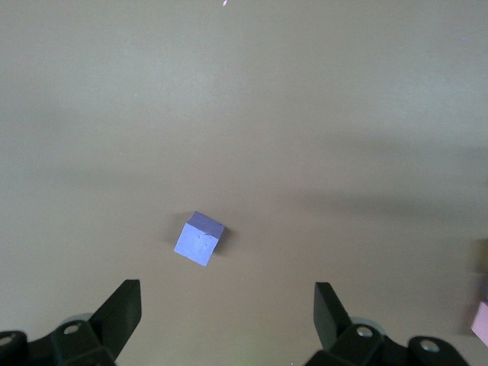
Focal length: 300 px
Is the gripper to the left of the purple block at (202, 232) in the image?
No
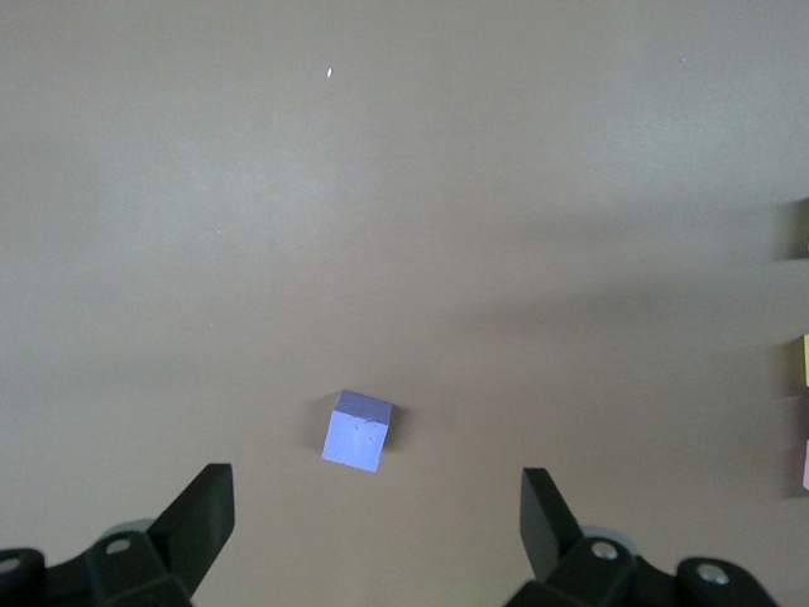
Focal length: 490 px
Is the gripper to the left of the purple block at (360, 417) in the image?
No
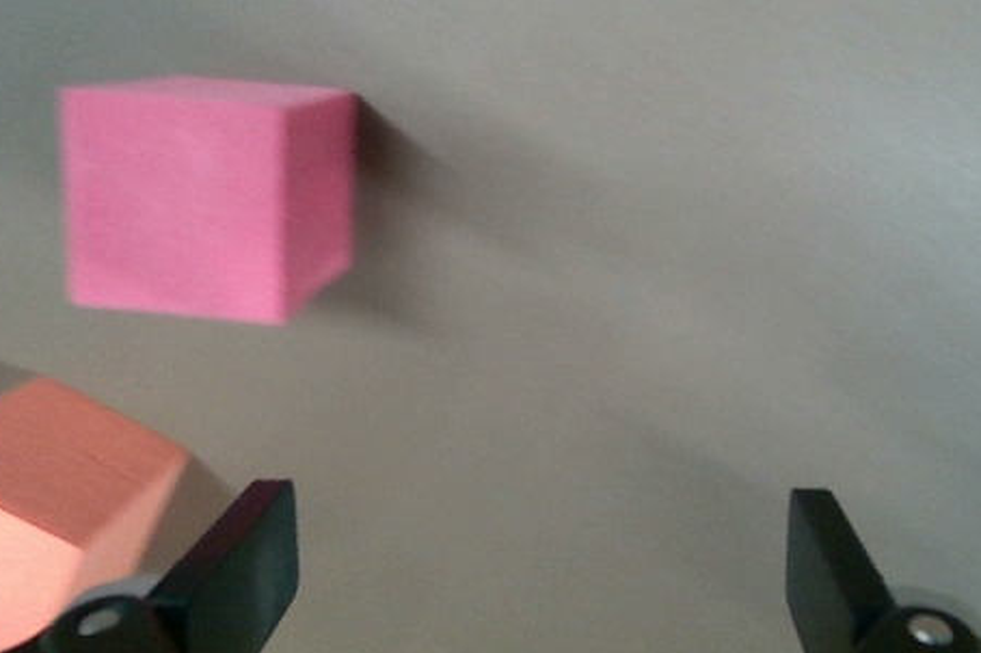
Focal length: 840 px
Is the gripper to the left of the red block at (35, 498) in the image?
No
